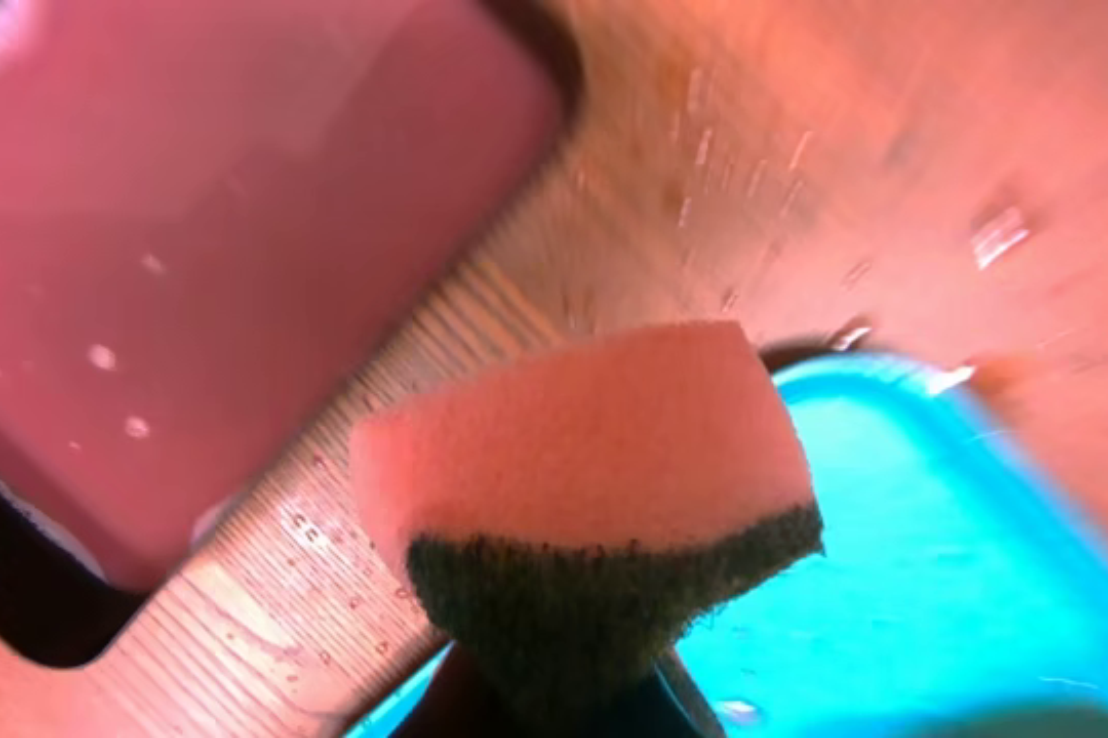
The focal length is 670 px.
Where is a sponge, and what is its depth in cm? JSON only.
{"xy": [581, 488], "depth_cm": 6.8}
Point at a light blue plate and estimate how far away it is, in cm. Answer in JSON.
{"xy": [975, 624], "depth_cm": 22.1}
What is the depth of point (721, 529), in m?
0.071
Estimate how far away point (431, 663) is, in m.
0.249
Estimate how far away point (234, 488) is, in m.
0.245
